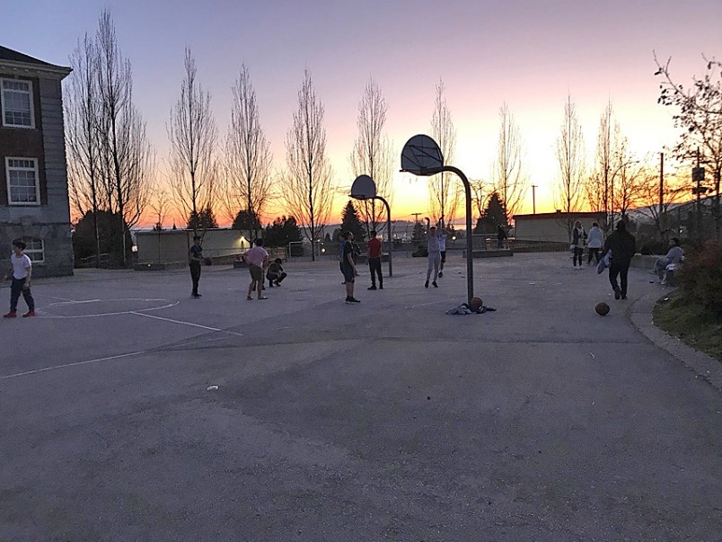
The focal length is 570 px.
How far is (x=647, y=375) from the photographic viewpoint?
644 centimetres

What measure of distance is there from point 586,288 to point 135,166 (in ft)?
111

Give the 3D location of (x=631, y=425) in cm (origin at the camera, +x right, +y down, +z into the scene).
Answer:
(234, 133, 489)

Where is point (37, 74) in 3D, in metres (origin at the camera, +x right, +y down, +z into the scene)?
(-16.10, -9.78, 28.19)

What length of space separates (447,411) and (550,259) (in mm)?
26497

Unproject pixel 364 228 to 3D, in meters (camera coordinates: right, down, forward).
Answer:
(0.30, -3.98, 53.44)

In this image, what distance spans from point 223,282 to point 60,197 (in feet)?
43.7

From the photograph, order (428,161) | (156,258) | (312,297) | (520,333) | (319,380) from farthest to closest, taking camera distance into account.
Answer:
1. (156,258)
2. (312,297)
3. (428,161)
4. (520,333)
5. (319,380)

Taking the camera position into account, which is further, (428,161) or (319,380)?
(428,161)

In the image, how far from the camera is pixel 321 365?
24.1 ft

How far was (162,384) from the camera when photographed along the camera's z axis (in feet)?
22.0

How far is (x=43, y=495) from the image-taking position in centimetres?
389

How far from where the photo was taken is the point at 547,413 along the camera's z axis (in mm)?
5238

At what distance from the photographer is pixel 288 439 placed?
4.79m

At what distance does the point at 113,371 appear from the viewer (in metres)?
7.50

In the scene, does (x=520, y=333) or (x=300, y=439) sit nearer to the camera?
(x=300, y=439)

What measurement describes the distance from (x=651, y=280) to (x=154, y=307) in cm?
1403

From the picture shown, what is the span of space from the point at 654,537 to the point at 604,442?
1.41 meters

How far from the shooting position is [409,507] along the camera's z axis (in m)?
3.57

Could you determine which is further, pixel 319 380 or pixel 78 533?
pixel 319 380

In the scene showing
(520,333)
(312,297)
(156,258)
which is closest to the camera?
(520,333)

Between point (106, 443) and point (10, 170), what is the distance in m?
28.2

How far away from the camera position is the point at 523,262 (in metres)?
28.6
